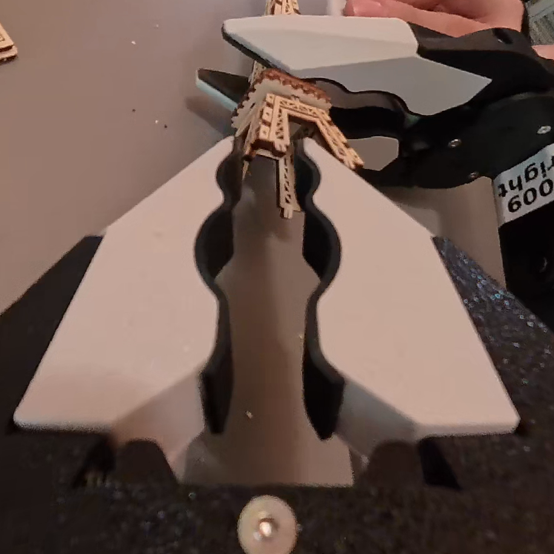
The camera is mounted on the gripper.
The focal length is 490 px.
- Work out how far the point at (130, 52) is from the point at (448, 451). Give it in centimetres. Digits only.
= 16.2
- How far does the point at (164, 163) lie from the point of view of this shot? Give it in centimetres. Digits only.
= 16.4
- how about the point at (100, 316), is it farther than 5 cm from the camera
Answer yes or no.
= yes
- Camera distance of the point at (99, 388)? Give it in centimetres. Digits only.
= 7.2
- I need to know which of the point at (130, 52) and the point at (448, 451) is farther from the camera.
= point at (130, 52)
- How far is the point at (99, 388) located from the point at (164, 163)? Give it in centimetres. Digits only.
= 10.9
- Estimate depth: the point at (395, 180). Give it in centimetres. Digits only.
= 23.9
